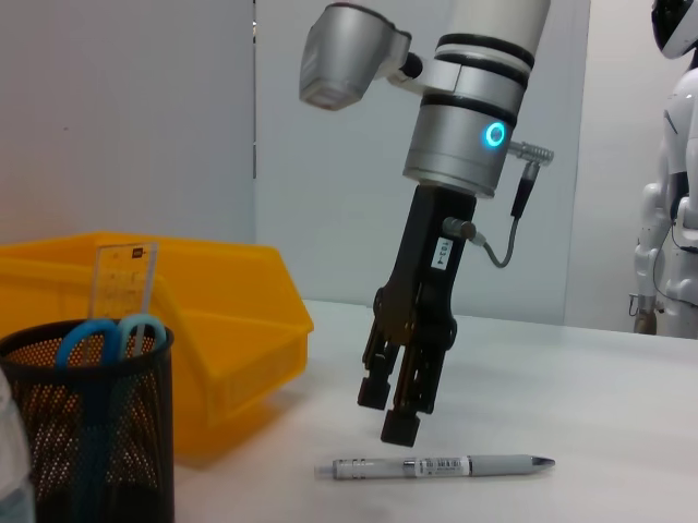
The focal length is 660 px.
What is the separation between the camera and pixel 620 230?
2.33m

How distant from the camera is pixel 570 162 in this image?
75.5cm

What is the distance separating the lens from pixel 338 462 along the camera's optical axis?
0.41 metres

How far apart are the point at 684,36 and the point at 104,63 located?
69.81 inches

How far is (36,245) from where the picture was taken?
1.719 feet

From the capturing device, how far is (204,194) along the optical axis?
77.1cm

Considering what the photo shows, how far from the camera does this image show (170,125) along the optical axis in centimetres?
69.9

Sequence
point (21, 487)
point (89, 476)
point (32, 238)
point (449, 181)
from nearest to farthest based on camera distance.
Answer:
point (21, 487) → point (89, 476) → point (449, 181) → point (32, 238)

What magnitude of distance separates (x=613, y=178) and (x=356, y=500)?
86.61 inches

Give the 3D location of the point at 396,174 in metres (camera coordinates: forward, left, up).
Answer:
(0.818, -0.068, 0.111)

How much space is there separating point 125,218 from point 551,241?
0.47 m

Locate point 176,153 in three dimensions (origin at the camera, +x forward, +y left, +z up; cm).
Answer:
(71.2, 17.6, 11.9)

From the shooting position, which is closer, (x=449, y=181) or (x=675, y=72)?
(x=449, y=181)

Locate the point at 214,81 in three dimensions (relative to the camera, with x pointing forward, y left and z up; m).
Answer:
(0.772, 0.147, 0.212)

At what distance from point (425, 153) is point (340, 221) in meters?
0.48

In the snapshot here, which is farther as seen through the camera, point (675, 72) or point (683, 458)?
point (675, 72)

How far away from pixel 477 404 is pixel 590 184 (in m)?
2.02

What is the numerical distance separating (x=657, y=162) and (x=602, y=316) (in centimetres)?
56.1

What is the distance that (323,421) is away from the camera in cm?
49.0

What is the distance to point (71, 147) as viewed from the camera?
57.4cm

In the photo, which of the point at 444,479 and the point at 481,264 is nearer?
the point at 444,479

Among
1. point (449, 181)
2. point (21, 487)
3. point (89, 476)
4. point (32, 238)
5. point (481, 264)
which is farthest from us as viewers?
point (481, 264)

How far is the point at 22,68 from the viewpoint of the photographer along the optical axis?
519 mm
